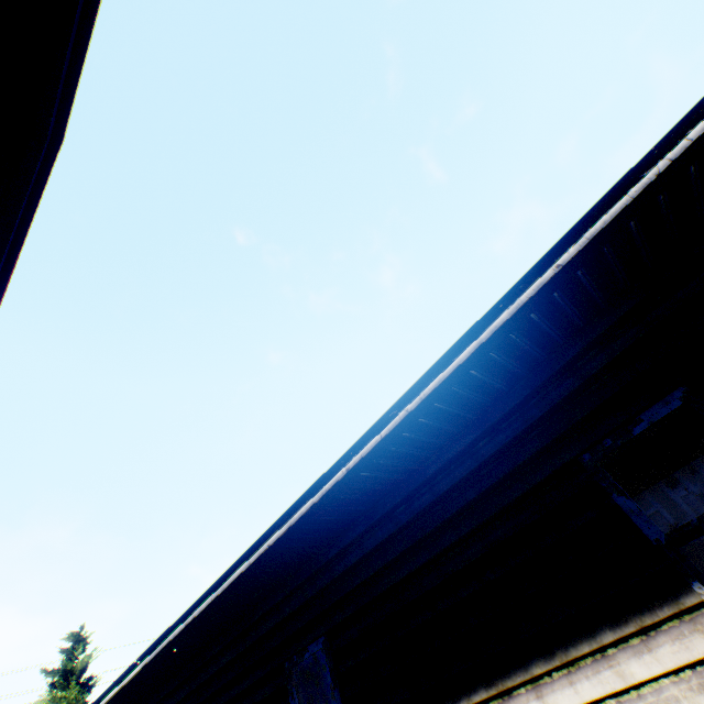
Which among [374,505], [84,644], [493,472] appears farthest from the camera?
[84,644]

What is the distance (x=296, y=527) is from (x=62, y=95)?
15.5ft

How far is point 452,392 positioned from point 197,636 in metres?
6.18

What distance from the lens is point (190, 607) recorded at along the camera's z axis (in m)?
4.89

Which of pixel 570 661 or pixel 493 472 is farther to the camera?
pixel 493 472

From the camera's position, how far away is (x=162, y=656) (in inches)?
219

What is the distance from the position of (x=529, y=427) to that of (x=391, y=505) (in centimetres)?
203

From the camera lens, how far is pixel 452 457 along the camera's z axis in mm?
4133

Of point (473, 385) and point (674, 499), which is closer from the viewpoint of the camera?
point (473, 385)

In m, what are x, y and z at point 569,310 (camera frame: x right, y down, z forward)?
(2.02, -0.38, 3.27)

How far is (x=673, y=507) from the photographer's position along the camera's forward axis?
976 centimetres

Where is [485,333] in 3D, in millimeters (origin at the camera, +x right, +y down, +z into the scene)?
(1106, -150, 2912)

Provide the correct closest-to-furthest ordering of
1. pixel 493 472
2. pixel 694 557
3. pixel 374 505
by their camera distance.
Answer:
pixel 493 472
pixel 374 505
pixel 694 557

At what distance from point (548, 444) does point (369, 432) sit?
1.76m

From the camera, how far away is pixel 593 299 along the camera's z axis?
10.8 feet

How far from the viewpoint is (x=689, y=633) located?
2.46m

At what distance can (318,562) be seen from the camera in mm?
5184

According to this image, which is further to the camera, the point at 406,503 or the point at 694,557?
the point at 694,557

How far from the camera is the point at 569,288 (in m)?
3.04

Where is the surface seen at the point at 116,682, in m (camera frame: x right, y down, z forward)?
(-4.00, 5.60, 5.96)

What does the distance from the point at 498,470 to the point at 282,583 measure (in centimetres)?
409

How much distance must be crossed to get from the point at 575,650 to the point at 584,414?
1929 millimetres

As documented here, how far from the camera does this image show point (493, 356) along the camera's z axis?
3348mm
